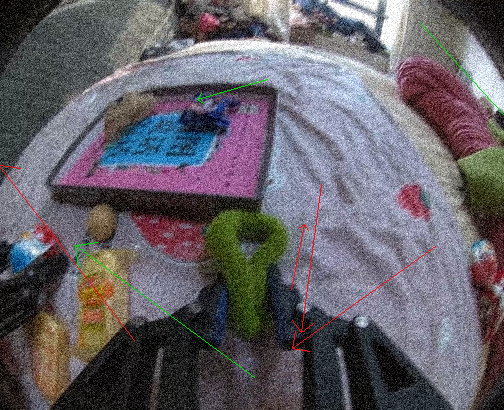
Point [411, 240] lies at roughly 14 cm from the camera.
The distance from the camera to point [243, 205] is 14 cm.
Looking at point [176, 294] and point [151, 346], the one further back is point [176, 294].
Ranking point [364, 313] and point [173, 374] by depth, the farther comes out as point [364, 313].
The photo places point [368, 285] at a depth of 12 cm.
